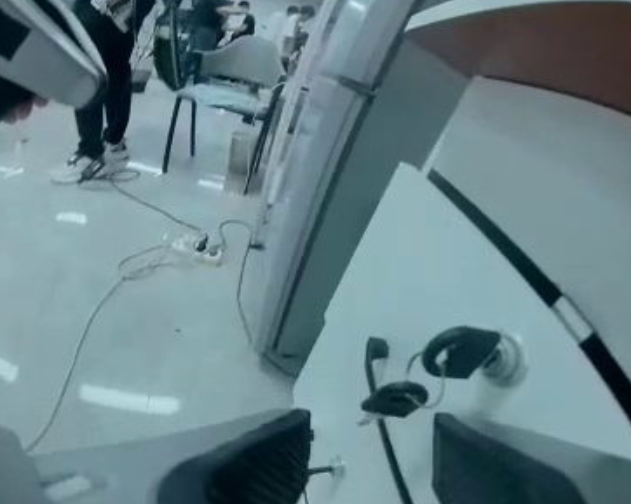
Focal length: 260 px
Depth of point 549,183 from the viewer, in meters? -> 0.092 meters.
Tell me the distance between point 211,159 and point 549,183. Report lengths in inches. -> 78.0 inches.
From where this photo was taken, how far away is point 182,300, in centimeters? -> 80.8 centimeters.
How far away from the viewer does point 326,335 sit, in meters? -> 0.279 meters.
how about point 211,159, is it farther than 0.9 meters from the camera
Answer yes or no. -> Yes.
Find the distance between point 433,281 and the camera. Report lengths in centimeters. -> 13.4 centimeters.
